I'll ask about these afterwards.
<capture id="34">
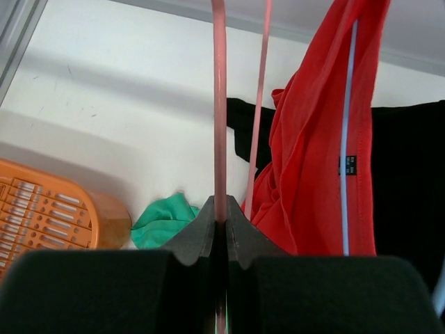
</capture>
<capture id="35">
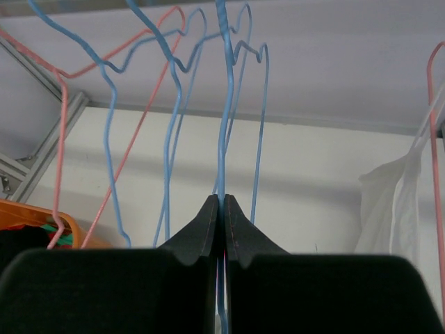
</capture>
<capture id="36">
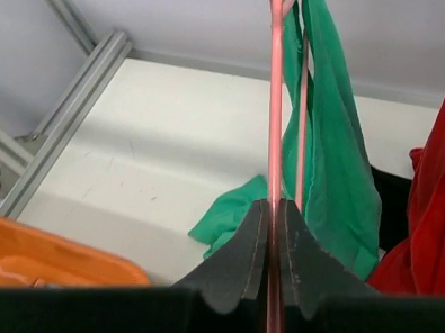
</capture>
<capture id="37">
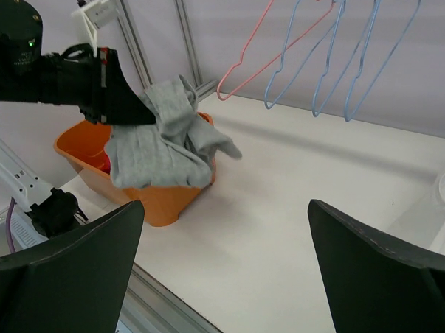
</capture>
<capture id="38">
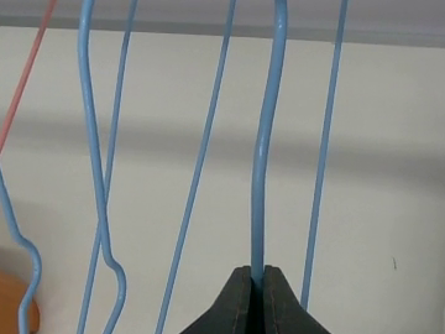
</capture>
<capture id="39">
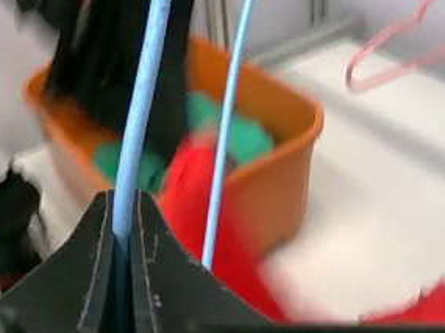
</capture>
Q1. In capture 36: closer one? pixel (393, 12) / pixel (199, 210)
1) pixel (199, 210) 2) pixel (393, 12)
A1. 2

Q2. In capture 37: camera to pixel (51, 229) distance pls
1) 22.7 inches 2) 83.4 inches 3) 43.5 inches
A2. 1

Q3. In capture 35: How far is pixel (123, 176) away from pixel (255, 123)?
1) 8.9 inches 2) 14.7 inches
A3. 2

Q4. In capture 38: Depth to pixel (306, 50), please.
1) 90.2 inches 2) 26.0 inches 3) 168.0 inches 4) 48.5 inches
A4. 2

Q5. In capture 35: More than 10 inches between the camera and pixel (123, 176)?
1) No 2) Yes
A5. 2

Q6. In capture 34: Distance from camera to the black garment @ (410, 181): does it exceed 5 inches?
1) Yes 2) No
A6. 1

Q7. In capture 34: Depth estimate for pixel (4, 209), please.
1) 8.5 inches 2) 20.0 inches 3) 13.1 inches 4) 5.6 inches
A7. 2

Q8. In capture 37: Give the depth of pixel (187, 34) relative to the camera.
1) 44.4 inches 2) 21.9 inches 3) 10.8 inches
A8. 1

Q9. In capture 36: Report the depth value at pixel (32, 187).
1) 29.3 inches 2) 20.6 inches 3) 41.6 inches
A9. 1

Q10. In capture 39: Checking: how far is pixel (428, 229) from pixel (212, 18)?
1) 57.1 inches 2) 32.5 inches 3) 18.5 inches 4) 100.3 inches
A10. 3

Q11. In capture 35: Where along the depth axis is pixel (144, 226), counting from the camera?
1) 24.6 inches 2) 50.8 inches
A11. 1

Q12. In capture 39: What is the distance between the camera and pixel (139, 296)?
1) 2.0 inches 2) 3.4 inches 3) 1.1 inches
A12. 2

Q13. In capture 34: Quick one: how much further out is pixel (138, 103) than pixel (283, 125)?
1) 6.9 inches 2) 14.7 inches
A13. 1

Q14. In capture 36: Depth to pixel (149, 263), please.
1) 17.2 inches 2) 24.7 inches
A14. 2

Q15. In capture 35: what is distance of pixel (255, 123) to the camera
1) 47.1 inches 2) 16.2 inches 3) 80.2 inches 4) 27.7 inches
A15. 4

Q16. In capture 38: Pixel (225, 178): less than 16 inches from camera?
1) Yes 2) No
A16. 2

